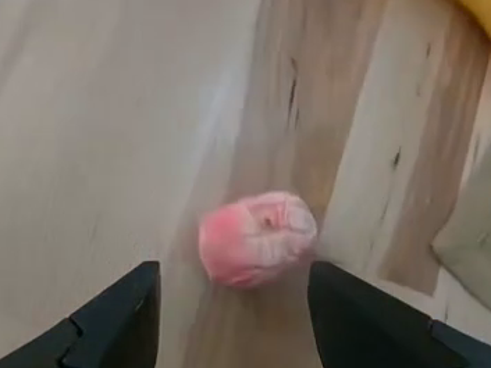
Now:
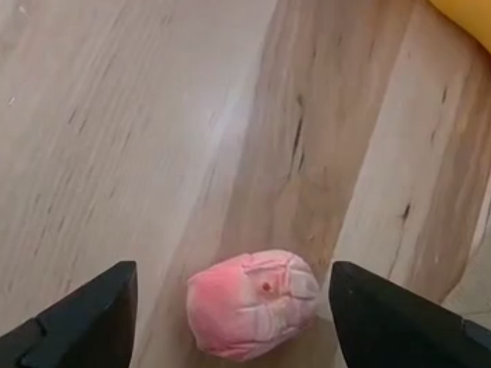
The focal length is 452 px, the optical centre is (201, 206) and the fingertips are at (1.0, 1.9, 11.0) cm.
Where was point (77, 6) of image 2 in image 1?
out of view
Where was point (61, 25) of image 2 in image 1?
[73, 12]
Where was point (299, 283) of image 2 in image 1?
[297, 218]
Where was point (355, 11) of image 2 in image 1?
out of view
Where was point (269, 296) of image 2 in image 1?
[270, 229]
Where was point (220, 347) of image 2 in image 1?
[230, 275]
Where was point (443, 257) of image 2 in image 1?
[433, 198]
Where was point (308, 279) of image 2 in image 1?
[305, 215]
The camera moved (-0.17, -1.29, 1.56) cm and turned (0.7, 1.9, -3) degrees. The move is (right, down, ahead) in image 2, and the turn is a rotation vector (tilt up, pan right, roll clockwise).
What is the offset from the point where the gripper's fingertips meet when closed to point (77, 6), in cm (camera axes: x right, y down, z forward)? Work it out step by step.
Same point in image 1: out of view, so can't triangulate
Estimated depth ~ 12.9 cm
Right of the camera = (x - centre x) * depth / focal length = (77 - 201) * 12.9 / 452 = -3.5 cm
Down from the camera = (y - centre y) * depth / focal length = (6 - 206) * 12.9 / 452 = -5.7 cm
Offset = (right, down, depth) - fingertips = (-3.5, -5.7, 12.9) - (1.0, 1.9, 11.0) = (-4.5, -7.6, 1.9) cm
Between the fingers? no
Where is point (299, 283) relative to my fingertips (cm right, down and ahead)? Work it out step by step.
Same point in image 1: (297, 218)
Lens distortion: small
Corrected for the turn = (297, 218) rotated by (-0.7, -1.9, 3) degrees = (281, 228)
Parallax in y = 228 - 283 = -55 px
Pixels from centre = 228 - 206 = 22 px
Depth = (focal length * move down - pixels from centre * move ahead) / parallax = (452 * (-1.29) - 22 * 1.56) / (-55) = (-583.08 - 34.32) / (-55) = -617.4 / (-55) = 11.2 cm
Right of the camera = (x - centre x) * depth / focal length = (299 - 201) * 11.2 / 452 = 2.4 cm
Down from the camera = (y - centre y) * depth / focal length = (283 - 206) * 11.2 / 452 = 1.9 cm
Offset = (right, down, depth) - fingertips = (2.4, 1.9, 11.2) - (1.0, 1.9, 11.0) = (1.4, 0.0, 0.2) cm
Between the fingers? yes
